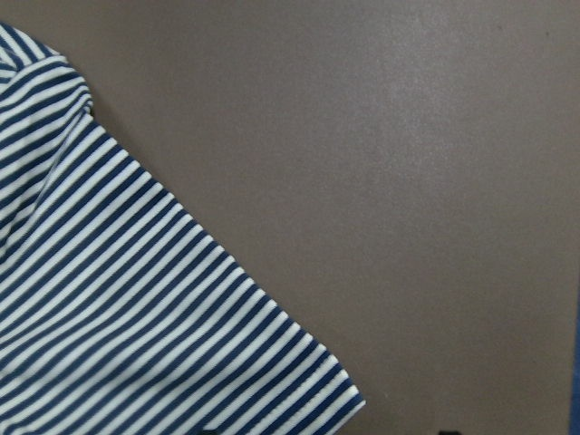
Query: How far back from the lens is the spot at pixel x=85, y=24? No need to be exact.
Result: Maybe 7 inches.
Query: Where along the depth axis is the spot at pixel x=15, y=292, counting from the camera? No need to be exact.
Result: Approximately 7 inches.
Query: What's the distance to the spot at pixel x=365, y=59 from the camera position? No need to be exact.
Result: The camera is 7 inches from the spot at pixel x=365, y=59.
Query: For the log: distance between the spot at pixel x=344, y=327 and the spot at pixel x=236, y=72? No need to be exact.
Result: approx 5 inches
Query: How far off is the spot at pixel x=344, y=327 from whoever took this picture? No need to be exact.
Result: About 7 inches from the camera.
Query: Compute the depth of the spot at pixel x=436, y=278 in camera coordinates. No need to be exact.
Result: The spot at pixel x=436, y=278 sits about 7 inches away.
